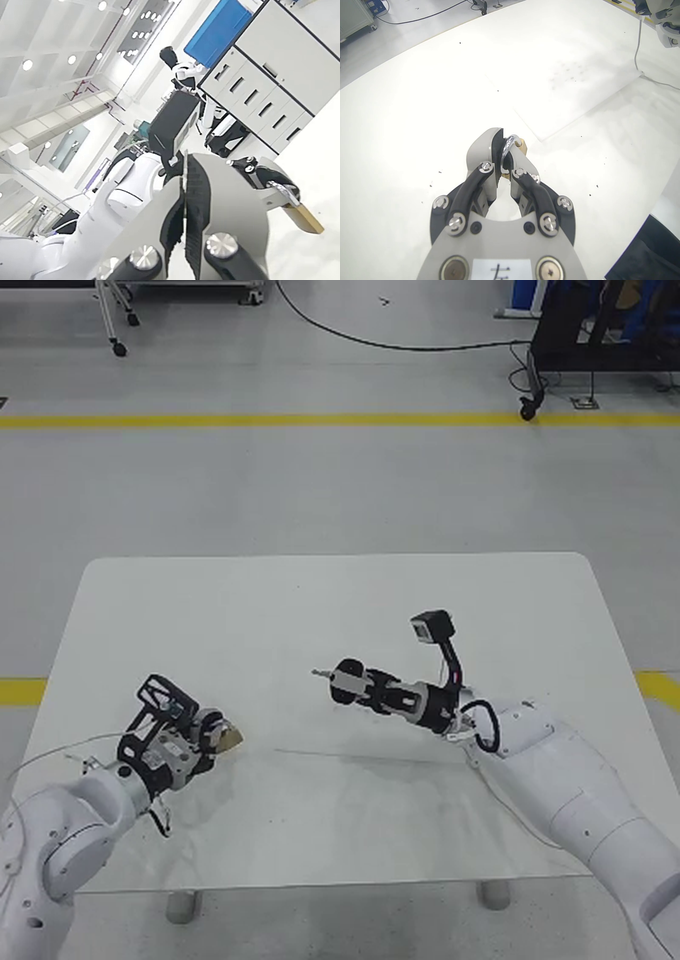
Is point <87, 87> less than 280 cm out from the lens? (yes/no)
no
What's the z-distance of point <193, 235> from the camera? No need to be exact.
Estimated at 11 cm.
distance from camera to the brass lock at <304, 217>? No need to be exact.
Its depth is about 31 cm.
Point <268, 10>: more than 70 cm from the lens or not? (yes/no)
yes
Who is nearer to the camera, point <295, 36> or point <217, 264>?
Pretty sure it's point <217, 264>.
